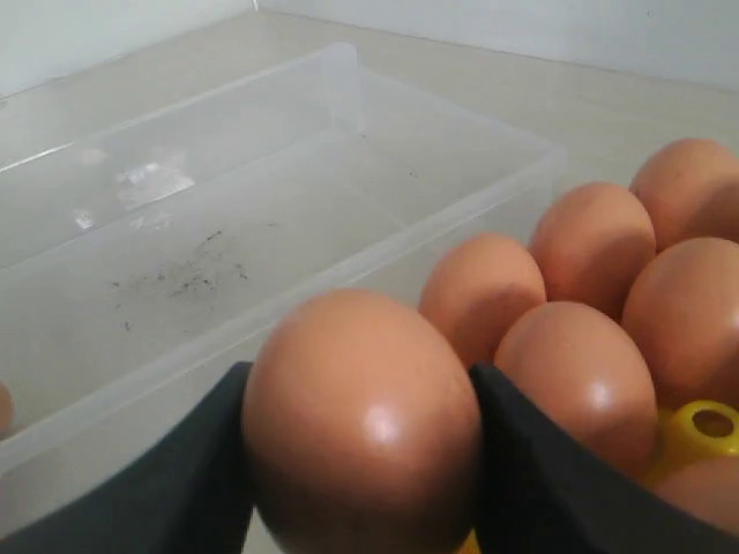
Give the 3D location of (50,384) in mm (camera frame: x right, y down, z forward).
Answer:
(-151, 62, 274)

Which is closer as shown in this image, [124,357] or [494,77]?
[124,357]

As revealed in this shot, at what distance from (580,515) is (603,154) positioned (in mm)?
327

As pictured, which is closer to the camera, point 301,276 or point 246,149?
point 301,276

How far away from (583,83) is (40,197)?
403 millimetres

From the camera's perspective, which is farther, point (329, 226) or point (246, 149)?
point (246, 149)

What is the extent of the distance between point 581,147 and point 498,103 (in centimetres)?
10.3

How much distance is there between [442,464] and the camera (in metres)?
0.090

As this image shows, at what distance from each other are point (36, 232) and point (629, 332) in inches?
14.23

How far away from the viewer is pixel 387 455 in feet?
0.285

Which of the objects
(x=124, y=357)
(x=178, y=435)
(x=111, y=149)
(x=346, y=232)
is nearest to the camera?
(x=178, y=435)

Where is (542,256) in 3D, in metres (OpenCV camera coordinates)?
(0.062, 0.001, 0.201)

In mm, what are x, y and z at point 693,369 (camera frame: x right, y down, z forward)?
(89, 31, 156)

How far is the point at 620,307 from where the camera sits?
186 millimetres

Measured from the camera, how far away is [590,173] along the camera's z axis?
341 mm

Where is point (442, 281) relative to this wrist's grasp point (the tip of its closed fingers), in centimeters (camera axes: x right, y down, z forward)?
(2.6, -2.3, 7.3)

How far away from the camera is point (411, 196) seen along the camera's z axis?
353 millimetres

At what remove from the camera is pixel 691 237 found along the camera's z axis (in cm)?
19.8

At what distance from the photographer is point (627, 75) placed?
0.450 metres

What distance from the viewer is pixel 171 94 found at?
2.114ft

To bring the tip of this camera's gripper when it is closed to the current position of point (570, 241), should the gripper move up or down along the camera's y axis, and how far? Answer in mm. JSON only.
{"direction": "up", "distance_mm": 36}

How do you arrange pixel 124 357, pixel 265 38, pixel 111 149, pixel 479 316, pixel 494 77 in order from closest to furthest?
pixel 479 316 < pixel 124 357 < pixel 111 149 < pixel 494 77 < pixel 265 38

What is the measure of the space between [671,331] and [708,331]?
1.1cm

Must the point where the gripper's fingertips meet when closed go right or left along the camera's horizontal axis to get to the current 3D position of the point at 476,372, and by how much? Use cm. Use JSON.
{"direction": "right", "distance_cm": 2.3}

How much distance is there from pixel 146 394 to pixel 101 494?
0.130 metres

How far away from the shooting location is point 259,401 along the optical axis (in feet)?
0.311

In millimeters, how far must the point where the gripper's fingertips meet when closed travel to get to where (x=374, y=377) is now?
32
